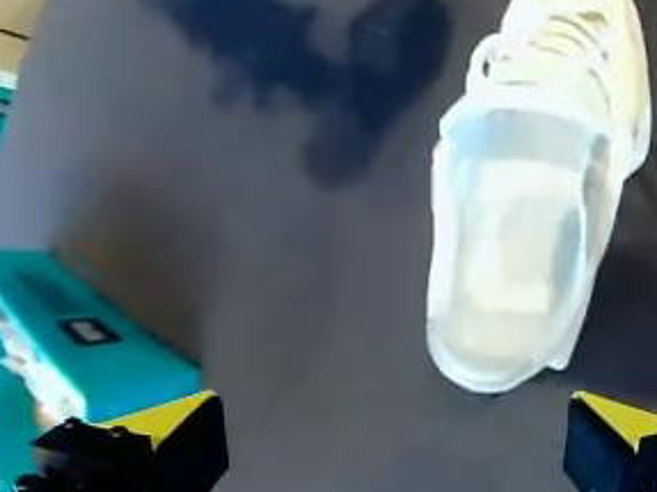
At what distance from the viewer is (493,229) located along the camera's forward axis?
0.237m

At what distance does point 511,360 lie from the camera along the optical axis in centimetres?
21.7

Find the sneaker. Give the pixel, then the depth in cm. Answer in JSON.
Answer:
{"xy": [541, 170], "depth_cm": 21.4}

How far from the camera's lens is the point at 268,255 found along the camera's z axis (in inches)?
16.54

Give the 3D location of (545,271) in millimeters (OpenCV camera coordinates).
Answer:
(107, 14, 223)

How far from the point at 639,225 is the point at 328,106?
260 millimetres

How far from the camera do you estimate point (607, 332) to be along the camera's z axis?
28.1 centimetres

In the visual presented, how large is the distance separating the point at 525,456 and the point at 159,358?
346 mm

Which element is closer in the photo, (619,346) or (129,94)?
(619,346)

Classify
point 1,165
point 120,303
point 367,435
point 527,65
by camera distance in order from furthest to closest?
point 1,165 > point 120,303 > point 367,435 > point 527,65

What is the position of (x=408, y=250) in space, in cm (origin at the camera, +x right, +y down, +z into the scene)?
(5.9, 0.4, 35.5)

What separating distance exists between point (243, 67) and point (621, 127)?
343 mm

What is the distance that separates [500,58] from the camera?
215 mm

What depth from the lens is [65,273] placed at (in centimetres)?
57.9

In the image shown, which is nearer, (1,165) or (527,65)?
(527,65)

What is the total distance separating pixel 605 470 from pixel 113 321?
1.695 ft

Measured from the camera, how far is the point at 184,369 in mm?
454

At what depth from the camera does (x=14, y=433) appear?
61.0 centimetres
